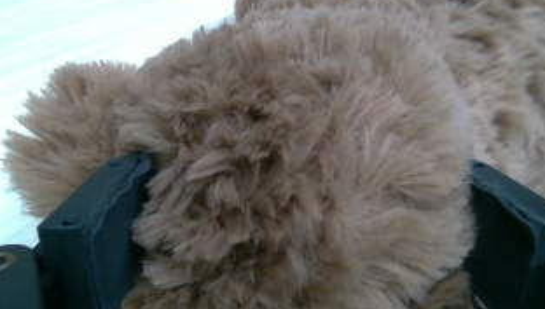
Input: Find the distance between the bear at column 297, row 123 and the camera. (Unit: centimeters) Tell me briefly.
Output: It's about 7.9 cm away.
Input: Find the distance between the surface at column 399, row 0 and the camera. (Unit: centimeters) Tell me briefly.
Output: It's about 14.1 cm away.
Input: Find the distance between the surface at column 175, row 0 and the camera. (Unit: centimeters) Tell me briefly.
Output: It's about 24.6 cm away.
